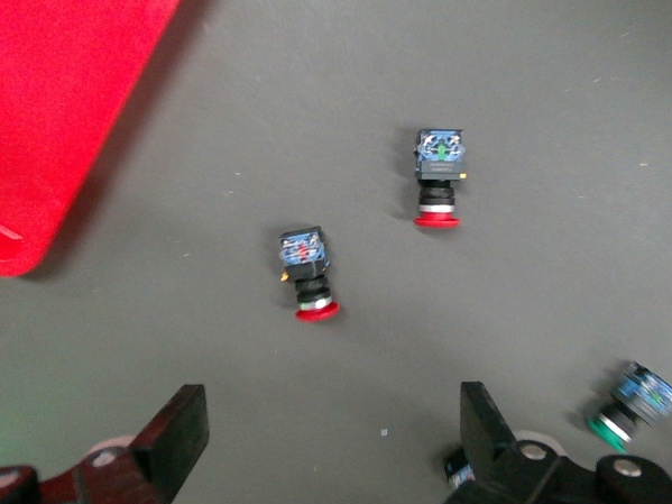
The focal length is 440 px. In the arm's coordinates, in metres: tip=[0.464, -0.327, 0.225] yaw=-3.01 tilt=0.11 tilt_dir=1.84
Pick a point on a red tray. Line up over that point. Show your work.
Red tray: pixel (81, 34)
Where the gripper would land: (346, 266)
Error right in the image ~ -0.204 m
Error up in the image ~ 0.196 m
Image right, in the arm's axes = (cos(yaw), sin(yaw)) = (cos(-3.01), sin(-3.01)) = (-0.991, -0.131)
Image up, in the arm's axes = (-sin(yaw), cos(yaw)) = (0.131, -0.991)
Move = error right * image right + error up * image up = -0.204 * (-0.991, -0.131) + 0.196 * (0.131, -0.991) = (0.228, -0.168) m
Goal = tip + move = (0.464, -0.327) + (0.228, -0.168) = (0.692, -0.495) m
Length of the move = sqrt(0.228**2 + (-0.168)**2) = 0.283 m
Lined up before moving (within 0.02 m)? 0.283 >= 0.02, so no
